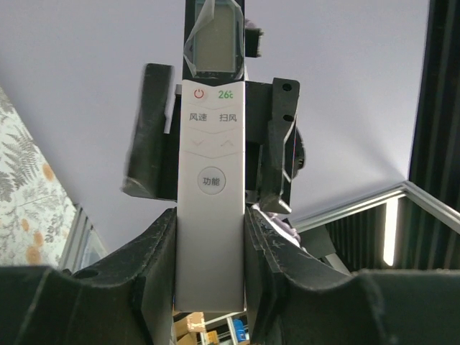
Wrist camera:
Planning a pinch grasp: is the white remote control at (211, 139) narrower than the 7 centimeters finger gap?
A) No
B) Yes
B)
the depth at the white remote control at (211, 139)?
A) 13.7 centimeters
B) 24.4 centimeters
A)
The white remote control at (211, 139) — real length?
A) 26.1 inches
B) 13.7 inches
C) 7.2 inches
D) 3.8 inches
D)
